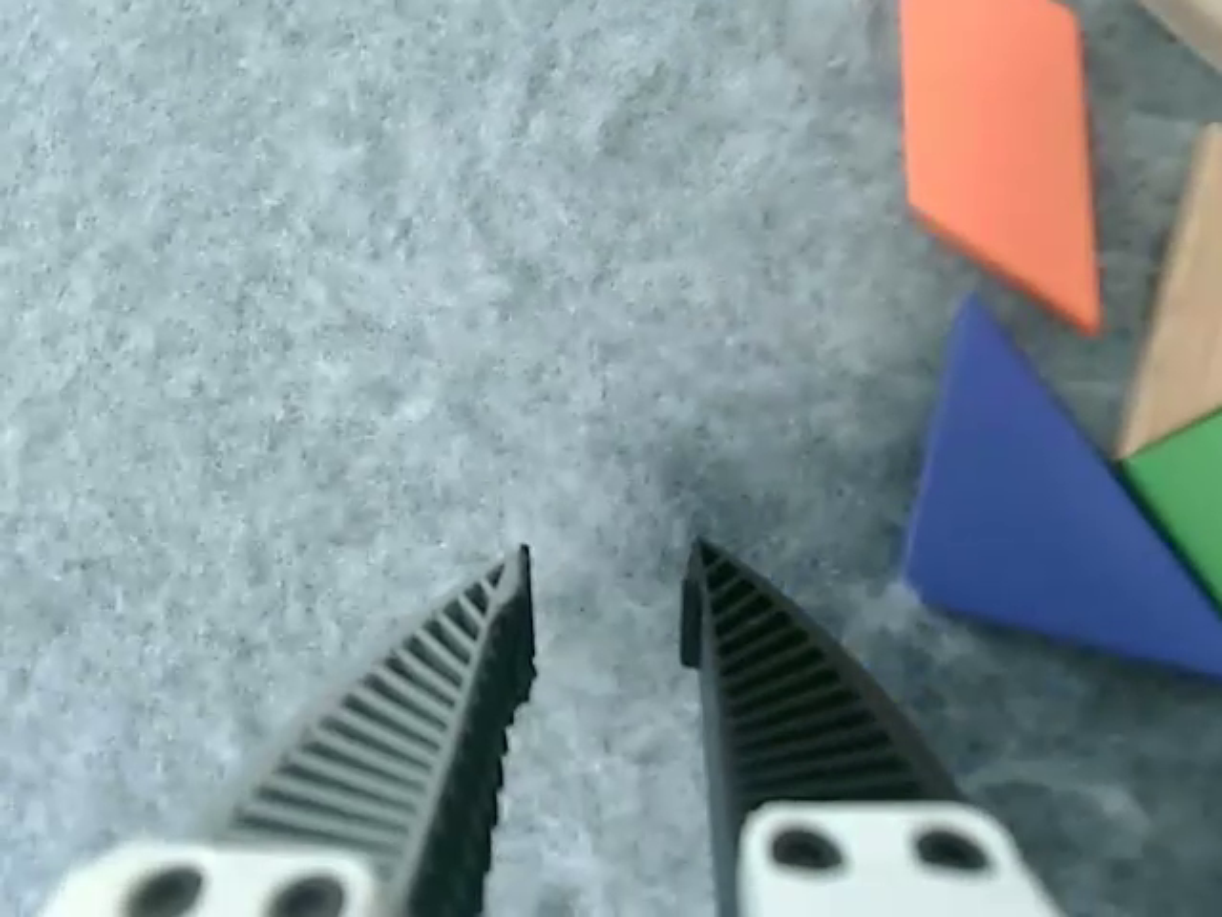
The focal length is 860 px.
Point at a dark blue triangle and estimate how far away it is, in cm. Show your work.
Location: (1041, 518)
Edge pixels: (942, 608), (1115, 472)
Size in pixels = sqrt((1115 - 942)^2 + (608 - 472)^2) = 220 px
Actual size: about 3.0 cm
Depth = focal length * actual size / size in pixels = 860 * 3.0 / 220 = 11.7 cm
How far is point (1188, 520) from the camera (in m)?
0.115
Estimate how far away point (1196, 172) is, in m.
0.121
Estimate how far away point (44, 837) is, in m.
0.193
